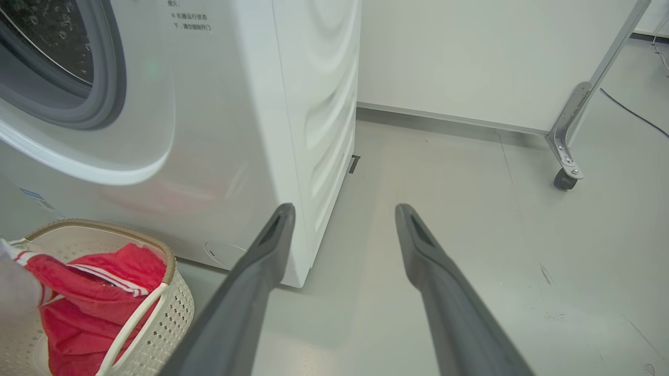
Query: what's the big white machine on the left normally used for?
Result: Washing or drying clothes
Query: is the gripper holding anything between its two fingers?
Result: No, there's nothing between the fingers.
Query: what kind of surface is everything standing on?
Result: It's a smooth, light grey floor with a few dark scuffs.
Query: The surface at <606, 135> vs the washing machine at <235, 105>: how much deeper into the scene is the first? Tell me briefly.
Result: Roughly 67.4 centimeters.
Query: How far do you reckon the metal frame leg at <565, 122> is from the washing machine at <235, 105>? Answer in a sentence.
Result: I'd say 92.6 centimeters.
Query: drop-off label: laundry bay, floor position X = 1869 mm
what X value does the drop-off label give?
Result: The label gives X = 1869 mm.
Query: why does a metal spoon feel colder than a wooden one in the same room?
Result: Metal conducts heat away from your hand faster than wood does.
